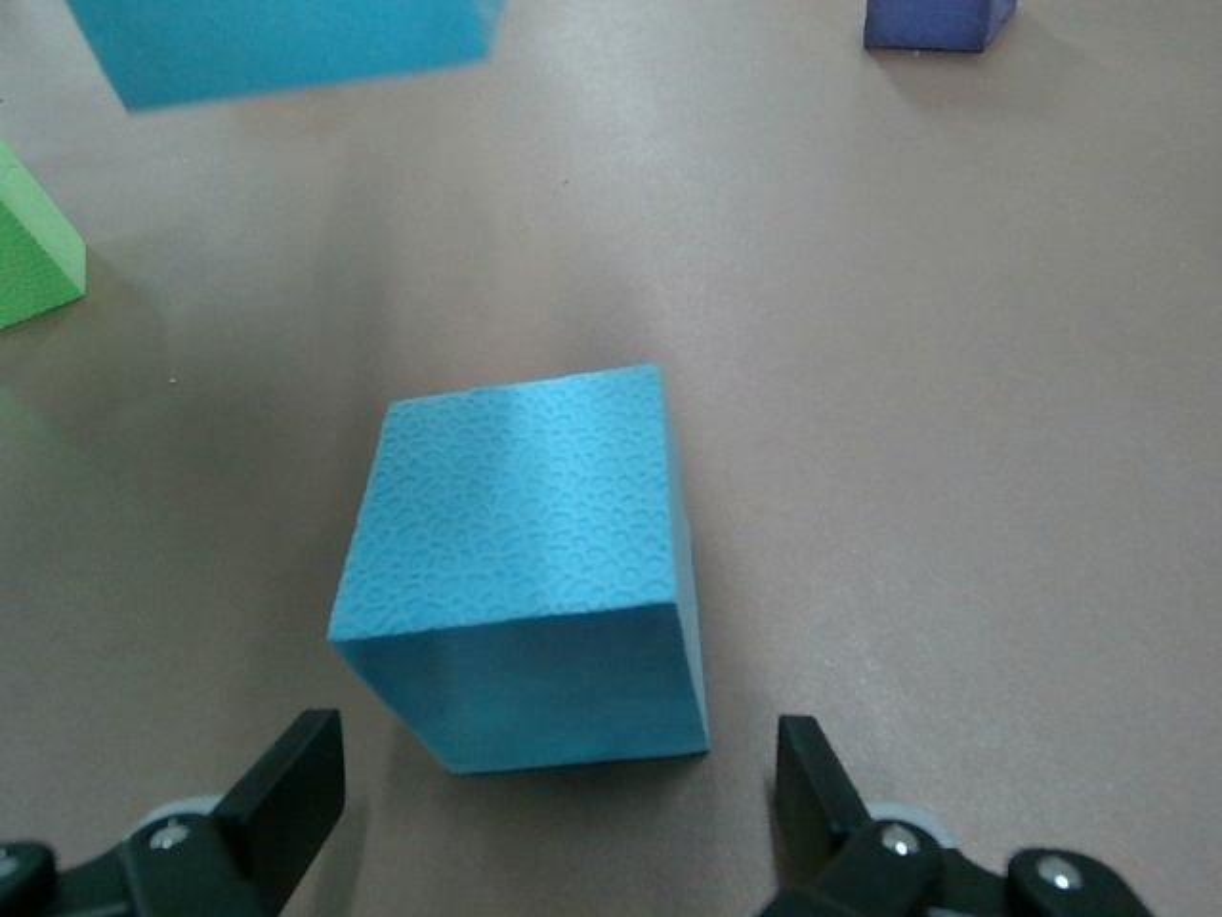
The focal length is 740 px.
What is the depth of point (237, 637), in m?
0.21
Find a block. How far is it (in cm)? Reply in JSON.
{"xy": [516, 606], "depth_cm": 12.5}
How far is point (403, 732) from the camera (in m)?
0.18
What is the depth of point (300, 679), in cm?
19.6
